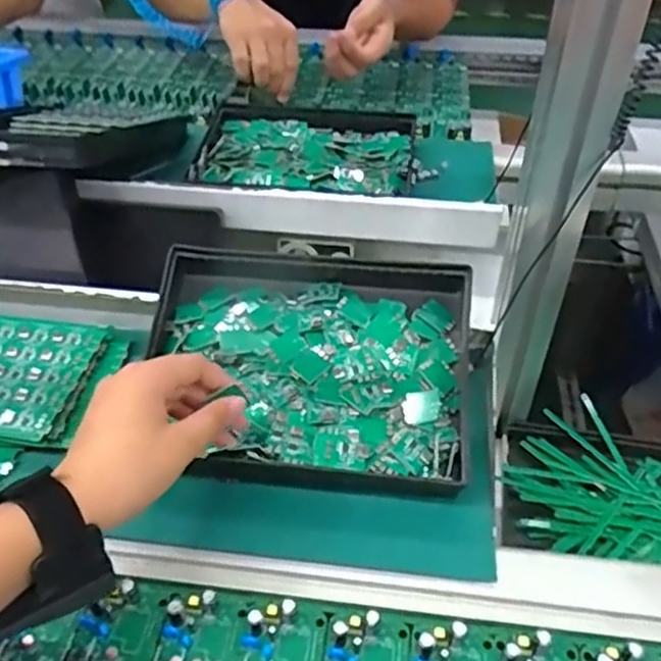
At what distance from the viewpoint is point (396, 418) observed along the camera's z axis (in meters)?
0.46

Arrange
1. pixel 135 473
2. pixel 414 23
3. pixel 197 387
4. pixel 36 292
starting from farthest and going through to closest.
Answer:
pixel 414 23 → pixel 36 292 → pixel 197 387 → pixel 135 473

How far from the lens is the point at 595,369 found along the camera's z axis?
139.8cm

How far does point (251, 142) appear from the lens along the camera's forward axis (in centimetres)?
76.0

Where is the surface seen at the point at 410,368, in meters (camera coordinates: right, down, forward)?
(0.056, 0.027, 0.490)

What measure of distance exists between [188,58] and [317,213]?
481 millimetres

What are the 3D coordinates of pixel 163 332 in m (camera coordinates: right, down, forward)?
(-0.121, 0.001, 0.509)

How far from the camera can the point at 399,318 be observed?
1.698ft

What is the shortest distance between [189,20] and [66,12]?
0.622 feet

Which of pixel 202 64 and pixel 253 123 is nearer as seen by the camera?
pixel 253 123

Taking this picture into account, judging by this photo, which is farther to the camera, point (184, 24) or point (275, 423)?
point (184, 24)

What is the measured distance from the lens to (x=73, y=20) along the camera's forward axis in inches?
43.17

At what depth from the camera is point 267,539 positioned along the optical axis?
17.49 inches

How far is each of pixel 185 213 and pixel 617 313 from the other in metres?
0.95

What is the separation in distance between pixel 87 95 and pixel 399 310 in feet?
2.06

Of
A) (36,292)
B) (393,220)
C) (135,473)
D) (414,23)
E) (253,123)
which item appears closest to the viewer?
(135,473)

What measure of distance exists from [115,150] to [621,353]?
43.94 inches

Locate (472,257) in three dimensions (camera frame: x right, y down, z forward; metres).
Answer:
(0.136, -0.070, 0.669)

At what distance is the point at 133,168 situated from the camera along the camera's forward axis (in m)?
0.69

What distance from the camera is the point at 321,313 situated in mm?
514

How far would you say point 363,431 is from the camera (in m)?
0.45

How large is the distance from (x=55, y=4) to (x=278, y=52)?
0.41 meters
